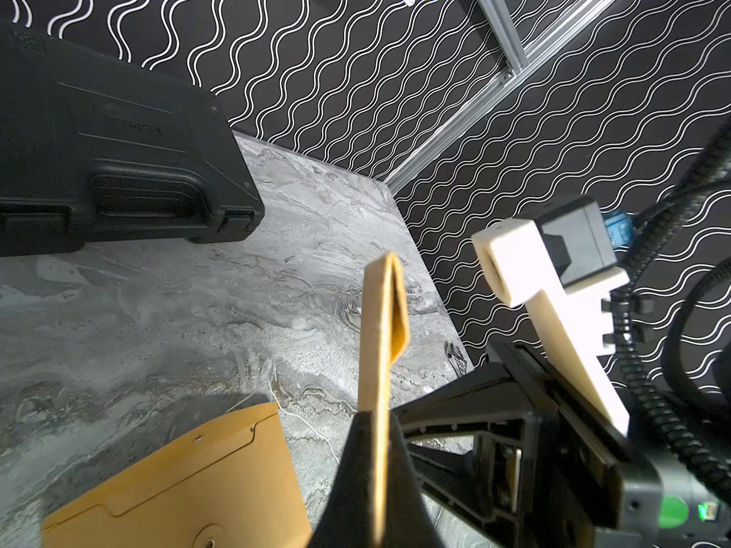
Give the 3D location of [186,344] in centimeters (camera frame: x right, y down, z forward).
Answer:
(-17.0, 6.2, 30.4)

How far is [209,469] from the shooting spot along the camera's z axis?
27.1cm

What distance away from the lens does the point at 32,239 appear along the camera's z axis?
0.24m

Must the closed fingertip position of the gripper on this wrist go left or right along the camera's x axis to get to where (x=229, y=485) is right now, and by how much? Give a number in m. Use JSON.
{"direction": "left", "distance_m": 0.121}

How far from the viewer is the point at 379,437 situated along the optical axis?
0.08m

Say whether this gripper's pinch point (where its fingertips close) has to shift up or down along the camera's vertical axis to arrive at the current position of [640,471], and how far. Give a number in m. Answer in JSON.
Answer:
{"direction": "down", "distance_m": 0.022}

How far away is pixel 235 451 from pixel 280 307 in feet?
0.51

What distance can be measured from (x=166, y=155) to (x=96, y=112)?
5.6 cm

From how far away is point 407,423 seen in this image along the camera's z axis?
0.15 m

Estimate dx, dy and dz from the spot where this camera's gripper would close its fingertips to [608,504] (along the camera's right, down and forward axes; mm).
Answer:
(89, 37, 20)

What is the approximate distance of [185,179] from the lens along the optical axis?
0.31 metres

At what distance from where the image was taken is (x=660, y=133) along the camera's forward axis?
20.07 inches

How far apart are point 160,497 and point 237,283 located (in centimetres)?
19.2

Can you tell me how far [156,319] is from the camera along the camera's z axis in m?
0.29

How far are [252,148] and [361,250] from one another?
0.24 metres

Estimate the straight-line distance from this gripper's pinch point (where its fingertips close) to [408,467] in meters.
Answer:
0.03

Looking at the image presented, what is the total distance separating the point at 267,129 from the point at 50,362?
43.6cm

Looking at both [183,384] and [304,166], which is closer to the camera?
[183,384]

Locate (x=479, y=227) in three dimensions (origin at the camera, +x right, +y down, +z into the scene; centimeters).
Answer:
(27.7, -10.8, 72.5)

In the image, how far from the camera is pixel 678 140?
494 millimetres

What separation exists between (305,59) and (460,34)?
0.970 ft

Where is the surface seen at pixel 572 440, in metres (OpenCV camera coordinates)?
(0.091, 0.068, 0.133)

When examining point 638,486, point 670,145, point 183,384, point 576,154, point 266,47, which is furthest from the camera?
point 576,154

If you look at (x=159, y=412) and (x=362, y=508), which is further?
(x=159, y=412)

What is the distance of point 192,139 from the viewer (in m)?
0.33

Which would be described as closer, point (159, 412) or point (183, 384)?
point (159, 412)

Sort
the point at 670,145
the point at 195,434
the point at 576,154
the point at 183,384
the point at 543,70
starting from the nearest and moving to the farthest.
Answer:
the point at 195,434 → the point at 183,384 → the point at 670,145 → the point at 576,154 → the point at 543,70
